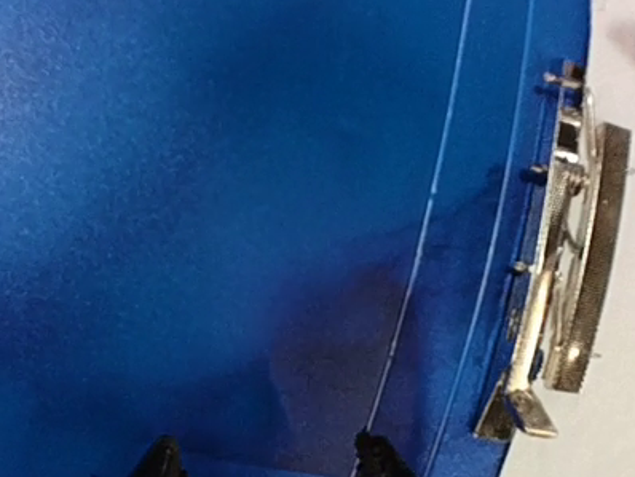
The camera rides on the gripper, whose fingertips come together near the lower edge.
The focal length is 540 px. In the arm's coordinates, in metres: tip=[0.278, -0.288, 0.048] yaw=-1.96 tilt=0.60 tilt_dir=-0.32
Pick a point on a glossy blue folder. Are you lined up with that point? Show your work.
Glossy blue folder: pixel (152, 102)
Spot straight below the gripper: (278, 418)
Gap right in the picture ~ -0.033 m
Gap up in the picture ~ 0.080 m
Picture right, in the arm's axes = (cos(yaw), sin(yaw)) = (cos(-1.96), sin(-1.96)) = (-0.379, -0.925)
Picture up, in the arm's axes = (-sin(yaw), cos(yaw)) = (0.925, -0.379)
Move = gap right * picture right + gap up * picture up = -0.033 * (-0.379, -0.925) + 0.080 * (0.925, -0.379) = (0.087, 0.000) m
Target = tip + move = (0.278, -0.288) + (0.087, 0.000) = (0.365, -0.288) m
Length of the move = sqrt(0.087**2 + 0.000**2) = 0.087 m
Lined up (within 0.02 m)? 0.087 >= 0.02, so no
